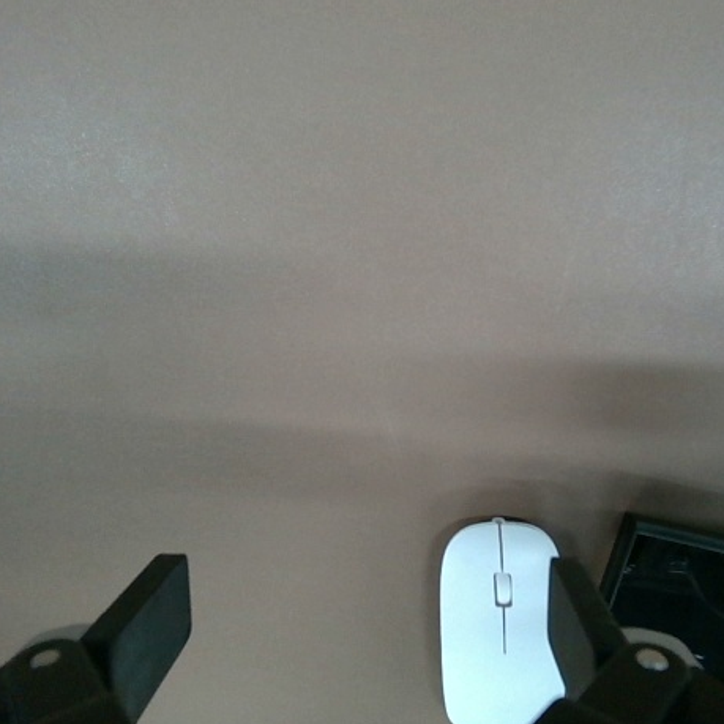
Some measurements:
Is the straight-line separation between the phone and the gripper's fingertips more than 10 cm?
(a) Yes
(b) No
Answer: (a)
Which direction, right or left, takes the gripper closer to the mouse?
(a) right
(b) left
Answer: (a)
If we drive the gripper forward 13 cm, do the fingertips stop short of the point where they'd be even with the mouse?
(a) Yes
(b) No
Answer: (b)
